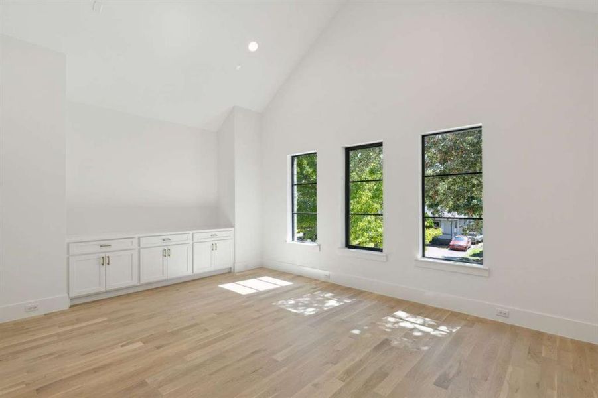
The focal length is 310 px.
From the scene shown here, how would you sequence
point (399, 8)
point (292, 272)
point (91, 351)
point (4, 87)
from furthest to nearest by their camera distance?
point (292, 272), point (399, 8), point (4, 87), point (91, 351)

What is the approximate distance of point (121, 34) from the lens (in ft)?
13.1

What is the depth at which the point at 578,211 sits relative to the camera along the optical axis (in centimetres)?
306

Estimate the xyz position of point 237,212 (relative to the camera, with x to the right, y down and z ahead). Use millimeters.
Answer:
(-1155, 257, 5930)

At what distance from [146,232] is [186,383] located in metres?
3.16

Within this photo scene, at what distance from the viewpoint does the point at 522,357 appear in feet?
8.89

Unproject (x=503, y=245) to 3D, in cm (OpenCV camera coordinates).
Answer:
(227, 52, 348)

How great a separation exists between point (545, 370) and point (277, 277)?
3.75 metres

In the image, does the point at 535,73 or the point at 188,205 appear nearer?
the point at 535,73

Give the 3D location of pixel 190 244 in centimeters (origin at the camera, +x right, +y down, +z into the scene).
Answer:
(-182, 76, 525)

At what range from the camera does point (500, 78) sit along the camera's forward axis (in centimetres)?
350

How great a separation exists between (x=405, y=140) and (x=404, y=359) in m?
2.72

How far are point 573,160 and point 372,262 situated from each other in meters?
2.58

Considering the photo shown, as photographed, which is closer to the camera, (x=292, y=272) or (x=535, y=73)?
(x=535, y=73)

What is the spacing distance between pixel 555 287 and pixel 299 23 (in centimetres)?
487

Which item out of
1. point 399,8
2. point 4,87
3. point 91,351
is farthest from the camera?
point 399,8

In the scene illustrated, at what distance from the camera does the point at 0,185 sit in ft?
11.6

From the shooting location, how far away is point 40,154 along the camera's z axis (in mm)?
3822

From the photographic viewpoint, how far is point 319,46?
5340 millimetres

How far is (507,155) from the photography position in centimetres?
345

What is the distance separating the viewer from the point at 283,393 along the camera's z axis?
87.7 inches

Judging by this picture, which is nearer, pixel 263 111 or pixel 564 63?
pixel 564 63

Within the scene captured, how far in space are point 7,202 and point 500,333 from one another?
5.56m
